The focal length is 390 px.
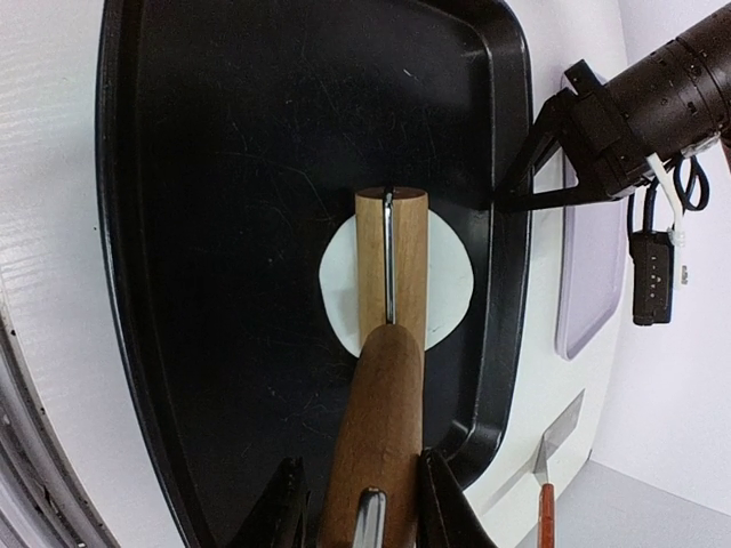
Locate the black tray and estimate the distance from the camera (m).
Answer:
[229,228], 0.146 m

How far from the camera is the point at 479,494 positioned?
337 mm

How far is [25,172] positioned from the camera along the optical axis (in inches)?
3.75

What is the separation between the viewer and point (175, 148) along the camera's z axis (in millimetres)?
126

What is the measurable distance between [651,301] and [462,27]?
7.79 inches

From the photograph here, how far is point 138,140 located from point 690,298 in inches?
27.82

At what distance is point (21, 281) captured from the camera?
10.0cm

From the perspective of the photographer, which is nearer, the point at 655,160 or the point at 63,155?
the point at 63,155

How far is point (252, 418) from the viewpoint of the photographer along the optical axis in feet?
0.55

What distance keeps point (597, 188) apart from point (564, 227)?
0.17m

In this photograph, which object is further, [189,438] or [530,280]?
[530,280]

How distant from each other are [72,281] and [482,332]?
0.25 meters

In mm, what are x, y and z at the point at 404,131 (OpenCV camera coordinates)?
(24, -73, 192)

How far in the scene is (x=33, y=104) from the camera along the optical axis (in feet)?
0.30

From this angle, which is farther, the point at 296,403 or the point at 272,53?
the point at 296,403

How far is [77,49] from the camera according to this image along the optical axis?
0.314ft

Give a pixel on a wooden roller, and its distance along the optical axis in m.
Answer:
(390,262), 0.152 m

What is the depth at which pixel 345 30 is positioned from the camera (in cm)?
15.9

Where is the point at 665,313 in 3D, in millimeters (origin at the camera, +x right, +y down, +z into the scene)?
(169, 21, 170)
